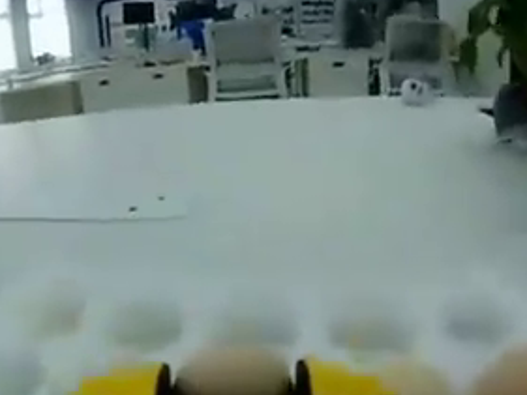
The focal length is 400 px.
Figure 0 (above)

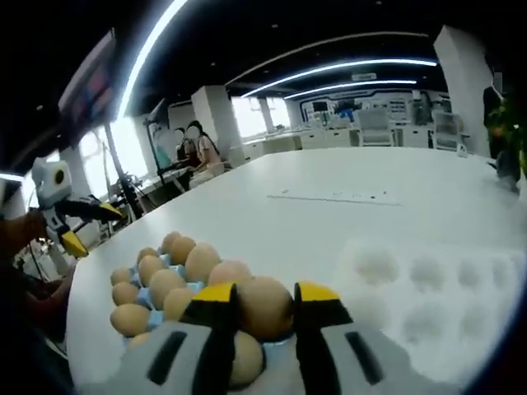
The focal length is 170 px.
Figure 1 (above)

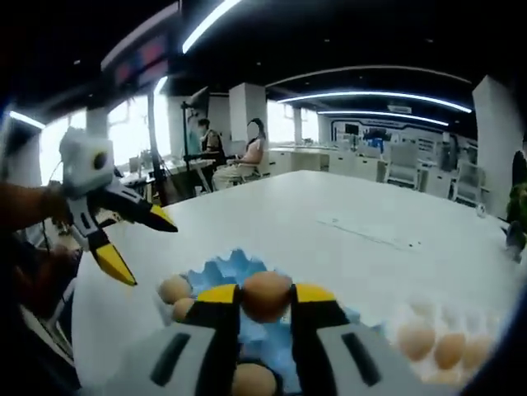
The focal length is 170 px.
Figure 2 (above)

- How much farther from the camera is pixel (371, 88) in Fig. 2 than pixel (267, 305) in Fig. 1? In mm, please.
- 3061 mm
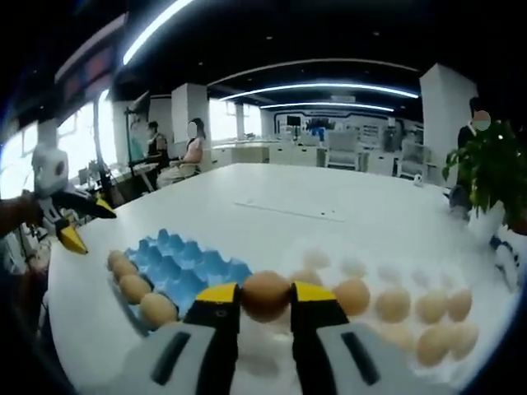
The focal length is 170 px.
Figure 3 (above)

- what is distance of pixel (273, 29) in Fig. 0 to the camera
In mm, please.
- 2258 mm
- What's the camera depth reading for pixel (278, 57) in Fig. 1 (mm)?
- 2832 mm
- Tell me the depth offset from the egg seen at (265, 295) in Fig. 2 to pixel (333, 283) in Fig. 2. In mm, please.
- 117 mm
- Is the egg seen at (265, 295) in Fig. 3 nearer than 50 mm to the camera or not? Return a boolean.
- false
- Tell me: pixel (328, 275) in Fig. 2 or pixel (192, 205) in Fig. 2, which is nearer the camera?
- pixel (328, 275) in Fig. 2
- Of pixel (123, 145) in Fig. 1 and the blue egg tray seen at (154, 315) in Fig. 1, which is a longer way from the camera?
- pixel (123, 145) in Fig. 1
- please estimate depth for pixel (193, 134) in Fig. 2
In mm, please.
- 1608 mm
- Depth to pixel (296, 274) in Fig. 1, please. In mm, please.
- 176 mm
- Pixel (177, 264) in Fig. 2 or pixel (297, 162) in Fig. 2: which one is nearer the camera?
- pixel (177, 264) in Fig. 2
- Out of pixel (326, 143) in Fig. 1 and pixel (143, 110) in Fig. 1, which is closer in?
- pixel (326, 143) in Fig. 1
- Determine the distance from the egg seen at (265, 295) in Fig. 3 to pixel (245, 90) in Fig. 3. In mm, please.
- 5836 mm
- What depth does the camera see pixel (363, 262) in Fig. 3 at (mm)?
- 197 mm
